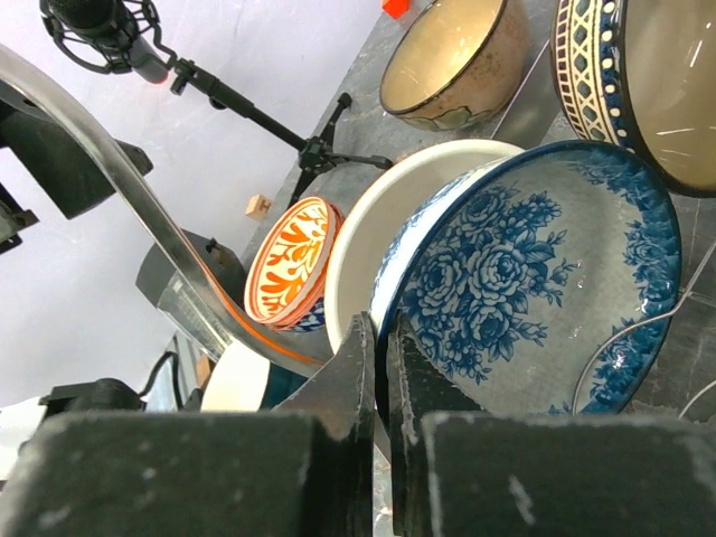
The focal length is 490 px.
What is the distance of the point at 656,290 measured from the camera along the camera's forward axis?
0.169m

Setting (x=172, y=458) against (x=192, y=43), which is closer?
(x=172, y=458)

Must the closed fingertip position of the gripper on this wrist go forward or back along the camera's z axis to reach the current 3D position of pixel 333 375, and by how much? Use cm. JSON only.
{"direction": "back", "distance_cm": 5.4}

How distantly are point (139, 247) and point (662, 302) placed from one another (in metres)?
0.695

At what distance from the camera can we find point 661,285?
6.58 inches

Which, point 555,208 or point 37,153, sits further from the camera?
point 37,153

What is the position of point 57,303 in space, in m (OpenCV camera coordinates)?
(-0.418, 0.049, 0.700)

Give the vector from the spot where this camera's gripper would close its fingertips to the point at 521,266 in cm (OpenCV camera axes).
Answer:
(5.3, -1.8, 2.8)

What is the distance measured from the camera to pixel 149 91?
0.658 meters

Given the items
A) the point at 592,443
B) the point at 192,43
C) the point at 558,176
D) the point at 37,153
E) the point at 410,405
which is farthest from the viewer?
the point at 192,43

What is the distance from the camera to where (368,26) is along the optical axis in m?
0.748

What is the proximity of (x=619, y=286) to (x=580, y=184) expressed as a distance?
0.048m

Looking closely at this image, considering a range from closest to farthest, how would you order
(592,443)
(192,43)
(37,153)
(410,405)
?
1. (592,443)
2. (410,405)
3. (37,153)
4. (192,43)

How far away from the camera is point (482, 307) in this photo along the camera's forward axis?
17.9 cm

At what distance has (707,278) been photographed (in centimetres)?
20.5

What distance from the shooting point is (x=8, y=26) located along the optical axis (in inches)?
22.96

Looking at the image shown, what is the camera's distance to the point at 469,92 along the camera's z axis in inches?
12.95

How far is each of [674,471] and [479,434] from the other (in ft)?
0.042

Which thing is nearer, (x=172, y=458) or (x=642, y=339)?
(x=172, y=458)

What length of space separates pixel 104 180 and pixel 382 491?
0.262 meters

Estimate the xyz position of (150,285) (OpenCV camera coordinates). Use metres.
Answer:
(-0.248, 0.021, 0.597)

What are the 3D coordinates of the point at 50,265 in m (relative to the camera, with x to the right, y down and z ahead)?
(-0.415, -0.004, 0.680)

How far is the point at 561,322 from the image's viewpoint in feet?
0.606

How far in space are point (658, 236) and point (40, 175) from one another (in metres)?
0.318

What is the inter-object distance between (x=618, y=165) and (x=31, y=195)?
70.7 cm

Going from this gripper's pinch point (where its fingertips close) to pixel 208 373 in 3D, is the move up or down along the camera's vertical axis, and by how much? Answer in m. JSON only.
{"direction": "down", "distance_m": 0.099}

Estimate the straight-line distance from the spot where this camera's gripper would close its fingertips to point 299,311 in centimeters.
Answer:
22.6
